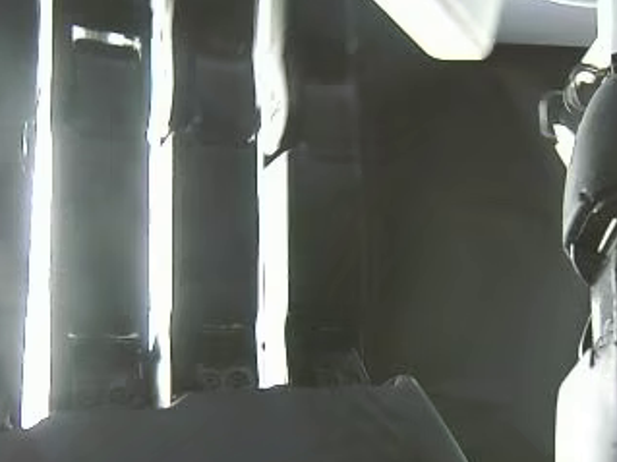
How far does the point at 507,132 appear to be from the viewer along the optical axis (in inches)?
33.19

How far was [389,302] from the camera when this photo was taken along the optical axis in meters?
0.886

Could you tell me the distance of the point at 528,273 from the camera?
84.2 centimetres

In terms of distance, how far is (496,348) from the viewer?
855 millimetres

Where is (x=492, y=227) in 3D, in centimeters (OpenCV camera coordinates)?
(25.7, -0.5, 85.3)

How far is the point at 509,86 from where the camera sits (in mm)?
838

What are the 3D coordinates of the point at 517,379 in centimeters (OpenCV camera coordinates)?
(29.9, 21.3, 85.1)

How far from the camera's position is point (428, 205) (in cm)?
86.8

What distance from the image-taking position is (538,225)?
0.838 metres

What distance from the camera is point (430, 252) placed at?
2.858 feet

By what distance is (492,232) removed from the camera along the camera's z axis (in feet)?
2.798
